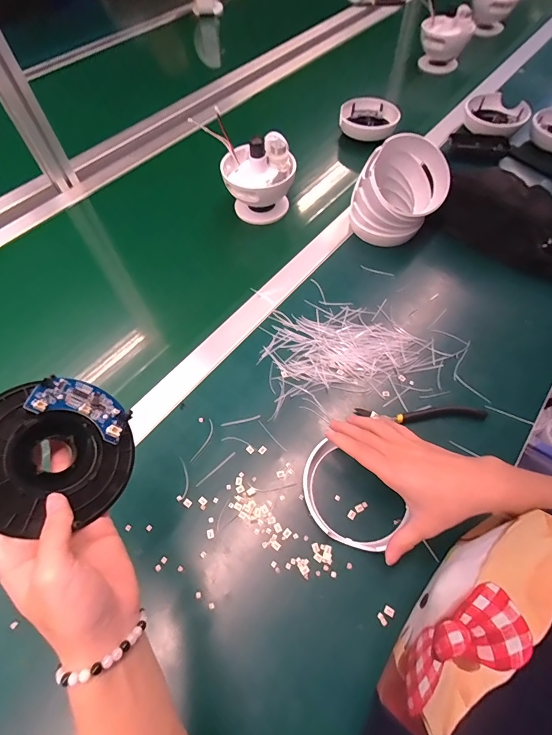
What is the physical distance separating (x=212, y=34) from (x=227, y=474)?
4.707ft

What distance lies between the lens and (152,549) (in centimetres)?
35.6

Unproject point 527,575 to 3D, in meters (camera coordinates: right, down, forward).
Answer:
(0.162, 0.134, 0.230)

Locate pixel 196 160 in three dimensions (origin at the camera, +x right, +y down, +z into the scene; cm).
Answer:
(-16.8, -44.1, 76.1)

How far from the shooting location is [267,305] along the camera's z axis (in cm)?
50.9

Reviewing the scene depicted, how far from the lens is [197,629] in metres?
0.32

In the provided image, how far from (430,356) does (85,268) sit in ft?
2.96

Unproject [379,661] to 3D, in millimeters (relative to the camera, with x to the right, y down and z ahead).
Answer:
(90, 254, 308)

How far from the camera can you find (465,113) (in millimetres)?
735

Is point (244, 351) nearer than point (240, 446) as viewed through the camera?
No

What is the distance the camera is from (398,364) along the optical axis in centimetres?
46.0

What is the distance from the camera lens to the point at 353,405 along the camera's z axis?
431 mm

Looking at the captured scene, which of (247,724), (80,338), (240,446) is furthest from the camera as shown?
(80,338)

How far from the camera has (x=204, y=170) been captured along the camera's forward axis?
769 mm

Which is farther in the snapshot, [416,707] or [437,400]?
[437,400]

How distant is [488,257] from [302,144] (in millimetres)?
939

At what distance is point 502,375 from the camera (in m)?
0.45

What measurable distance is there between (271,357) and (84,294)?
770 millimetres

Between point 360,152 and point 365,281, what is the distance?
38.4 cm

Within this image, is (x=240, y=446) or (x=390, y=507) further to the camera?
(x=240, y=446)

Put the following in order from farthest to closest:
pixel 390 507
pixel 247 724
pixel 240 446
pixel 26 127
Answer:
1. pixel 26 127
2. pixel 240 446
3. pixel 390 507
4. pixel 247 724

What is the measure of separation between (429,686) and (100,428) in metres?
0.27

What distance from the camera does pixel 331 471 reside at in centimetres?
39.1
